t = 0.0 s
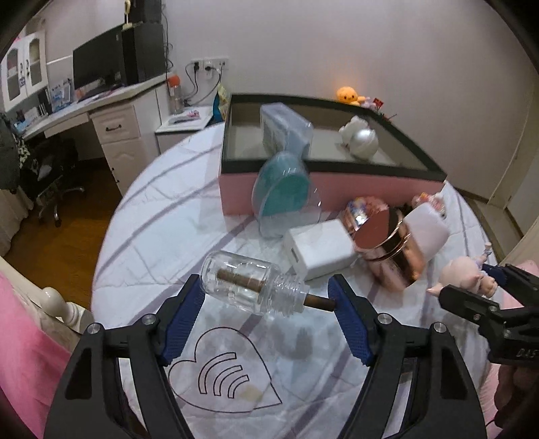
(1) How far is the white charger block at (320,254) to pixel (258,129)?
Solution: 25.6 centimeters
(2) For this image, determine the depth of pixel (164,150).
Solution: 106.1 centimeters
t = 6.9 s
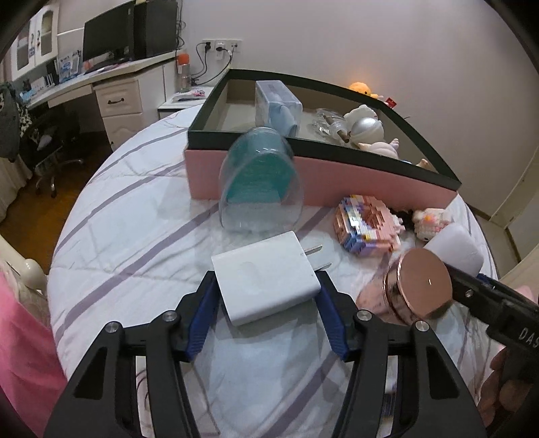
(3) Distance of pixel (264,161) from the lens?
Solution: 10.2 centimeters
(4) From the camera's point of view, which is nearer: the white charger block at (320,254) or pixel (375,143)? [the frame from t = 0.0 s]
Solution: the white charger block at (320,254)
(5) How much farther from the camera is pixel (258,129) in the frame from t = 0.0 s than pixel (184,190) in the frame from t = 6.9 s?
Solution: 16.3 centimeters
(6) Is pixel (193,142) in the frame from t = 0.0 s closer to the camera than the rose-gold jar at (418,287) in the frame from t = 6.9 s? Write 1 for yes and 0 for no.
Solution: 0
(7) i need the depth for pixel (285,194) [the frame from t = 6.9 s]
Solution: 11.8 centimeters
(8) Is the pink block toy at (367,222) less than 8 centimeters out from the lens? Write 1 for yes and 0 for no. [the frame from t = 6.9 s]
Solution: 0
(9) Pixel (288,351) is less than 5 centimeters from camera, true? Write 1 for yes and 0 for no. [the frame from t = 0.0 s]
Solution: 0
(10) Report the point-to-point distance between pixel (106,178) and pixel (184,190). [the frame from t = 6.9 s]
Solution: 9.1 centimeters
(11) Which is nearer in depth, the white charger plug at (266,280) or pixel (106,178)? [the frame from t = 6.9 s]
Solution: the white charger plug at (266,280)
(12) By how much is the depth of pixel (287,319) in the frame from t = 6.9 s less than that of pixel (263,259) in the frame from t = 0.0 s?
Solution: 5.4 centimeters
